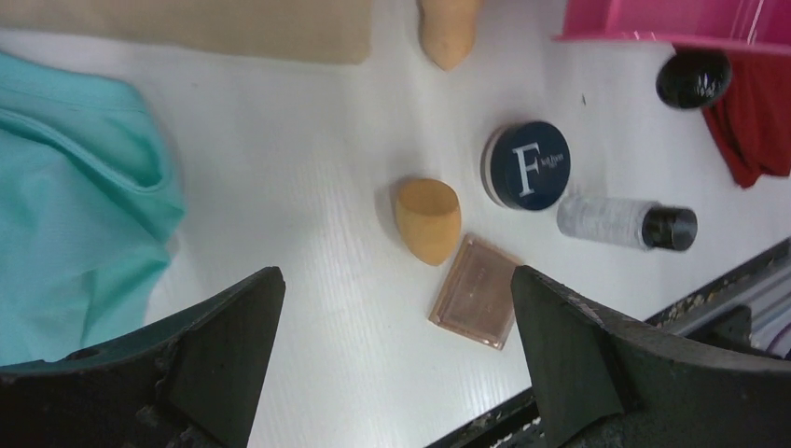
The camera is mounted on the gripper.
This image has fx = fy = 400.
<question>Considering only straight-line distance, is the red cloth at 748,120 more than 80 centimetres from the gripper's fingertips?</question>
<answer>No</answer>
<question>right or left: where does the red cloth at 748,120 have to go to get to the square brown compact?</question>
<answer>left</answer>
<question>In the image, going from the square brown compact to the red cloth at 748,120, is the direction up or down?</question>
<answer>up</answer>
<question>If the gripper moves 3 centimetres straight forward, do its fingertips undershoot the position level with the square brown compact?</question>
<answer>Yes</answer>
